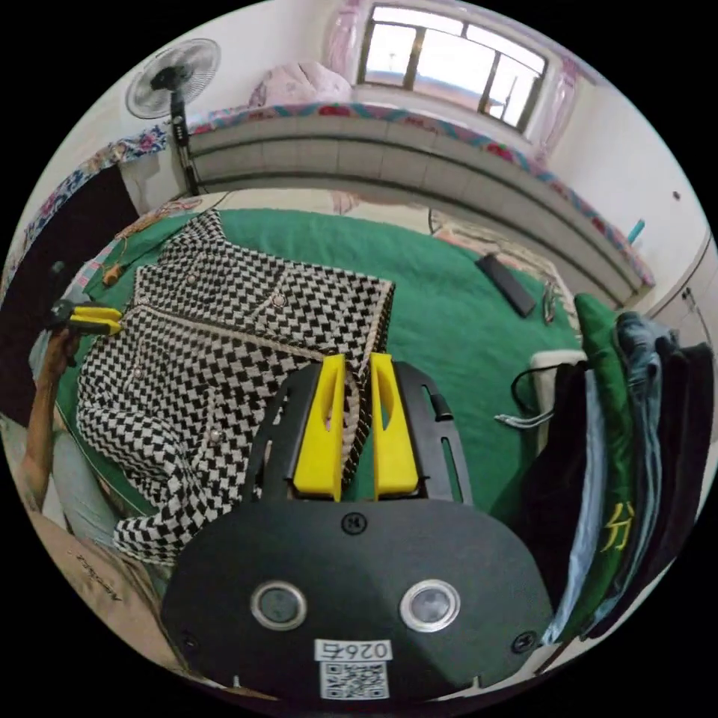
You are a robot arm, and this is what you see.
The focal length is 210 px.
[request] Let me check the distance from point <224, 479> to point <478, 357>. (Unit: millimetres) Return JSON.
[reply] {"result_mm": 493}
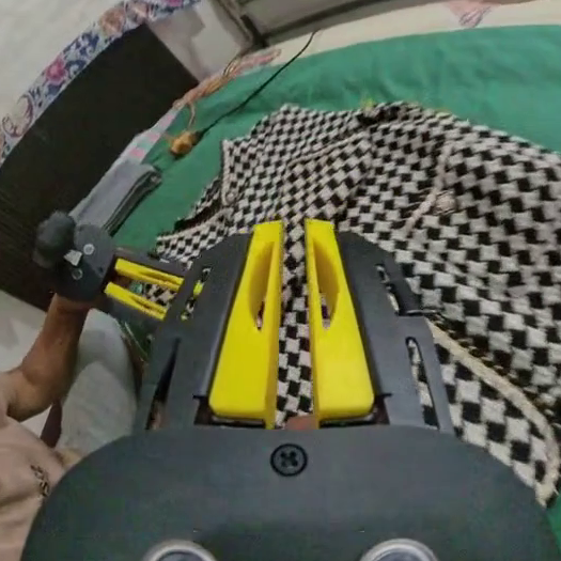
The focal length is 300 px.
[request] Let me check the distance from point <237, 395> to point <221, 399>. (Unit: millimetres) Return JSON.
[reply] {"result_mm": 4}
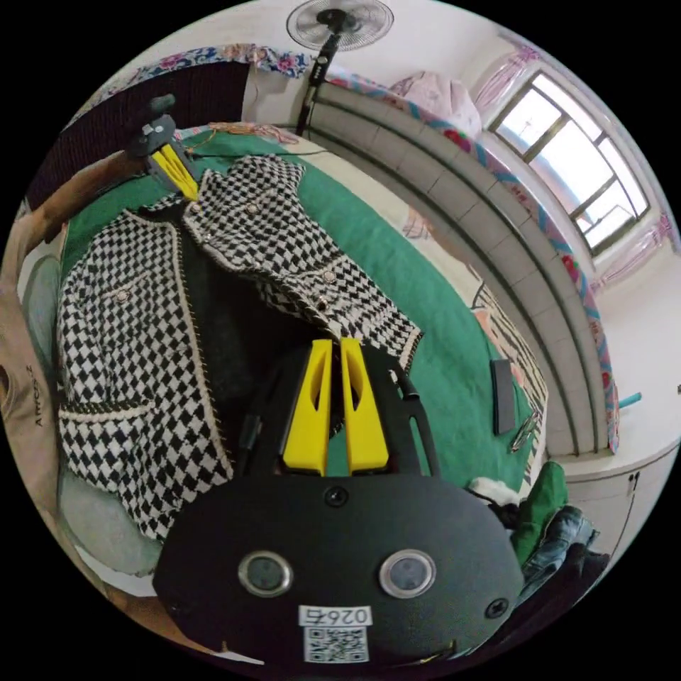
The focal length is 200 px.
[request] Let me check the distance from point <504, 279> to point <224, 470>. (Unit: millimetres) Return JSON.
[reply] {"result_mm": 1467}
